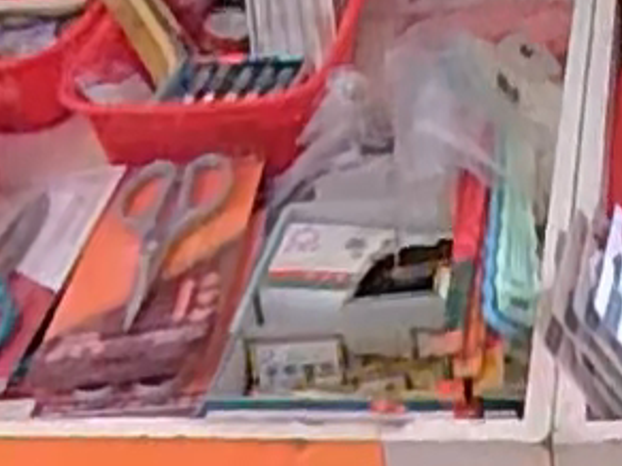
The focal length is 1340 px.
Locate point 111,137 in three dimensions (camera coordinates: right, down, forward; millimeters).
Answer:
(-173, -85, 1212)

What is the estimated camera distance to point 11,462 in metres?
0.747

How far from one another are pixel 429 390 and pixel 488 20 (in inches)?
26.41

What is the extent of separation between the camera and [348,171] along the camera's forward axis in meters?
1.103

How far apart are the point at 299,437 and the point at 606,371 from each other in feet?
0.536

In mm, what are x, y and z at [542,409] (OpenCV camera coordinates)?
(119, 91, 682)

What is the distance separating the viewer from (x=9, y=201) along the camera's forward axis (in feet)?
3.789

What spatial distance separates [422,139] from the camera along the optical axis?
97.5 cm

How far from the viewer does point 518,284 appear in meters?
0.762

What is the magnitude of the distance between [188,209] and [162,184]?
2.10 inches

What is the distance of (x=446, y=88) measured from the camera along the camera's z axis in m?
0.970

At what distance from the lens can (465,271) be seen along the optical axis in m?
0.813

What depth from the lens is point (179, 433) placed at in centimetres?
72.3

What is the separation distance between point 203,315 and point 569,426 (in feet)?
1.175

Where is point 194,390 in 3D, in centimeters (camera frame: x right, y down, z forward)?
(-7.4, 10.2, 89.3)

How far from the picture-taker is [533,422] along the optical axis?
0.673 m
